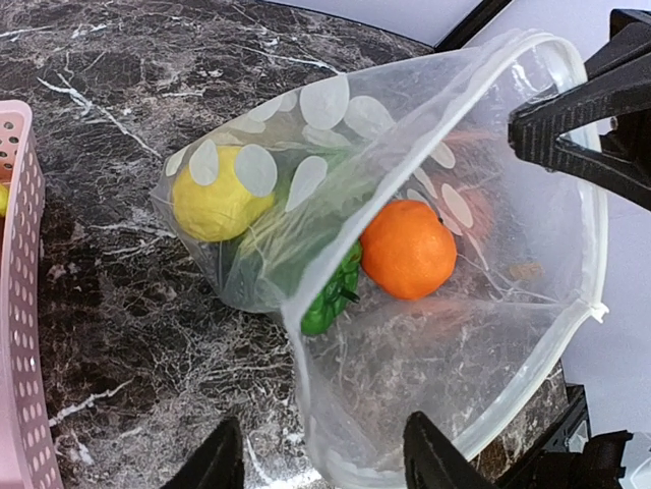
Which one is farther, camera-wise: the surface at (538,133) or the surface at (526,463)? The surface at (526,463)
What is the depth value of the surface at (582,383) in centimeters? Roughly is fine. 48 cm
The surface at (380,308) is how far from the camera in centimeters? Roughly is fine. 28 cm
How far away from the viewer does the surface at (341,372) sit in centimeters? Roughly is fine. 28 cm
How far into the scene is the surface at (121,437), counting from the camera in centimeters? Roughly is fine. 19 cm
